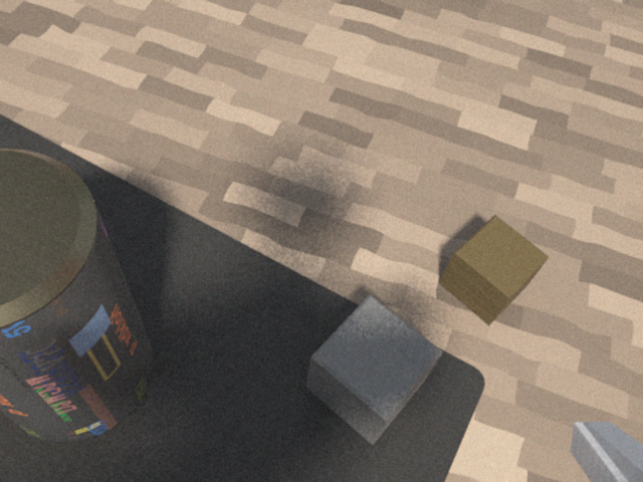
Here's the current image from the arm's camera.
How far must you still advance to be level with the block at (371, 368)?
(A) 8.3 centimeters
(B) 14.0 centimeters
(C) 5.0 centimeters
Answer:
B
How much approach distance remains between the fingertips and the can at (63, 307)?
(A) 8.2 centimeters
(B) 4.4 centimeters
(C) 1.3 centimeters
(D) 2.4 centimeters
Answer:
A
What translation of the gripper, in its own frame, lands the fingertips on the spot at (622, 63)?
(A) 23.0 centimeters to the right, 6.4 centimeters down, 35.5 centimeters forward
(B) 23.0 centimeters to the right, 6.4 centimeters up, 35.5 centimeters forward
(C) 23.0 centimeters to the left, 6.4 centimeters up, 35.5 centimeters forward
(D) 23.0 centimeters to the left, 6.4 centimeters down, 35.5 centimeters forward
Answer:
B
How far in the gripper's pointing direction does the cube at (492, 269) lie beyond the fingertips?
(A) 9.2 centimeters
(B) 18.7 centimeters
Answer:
B
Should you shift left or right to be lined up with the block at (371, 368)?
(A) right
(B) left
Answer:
A
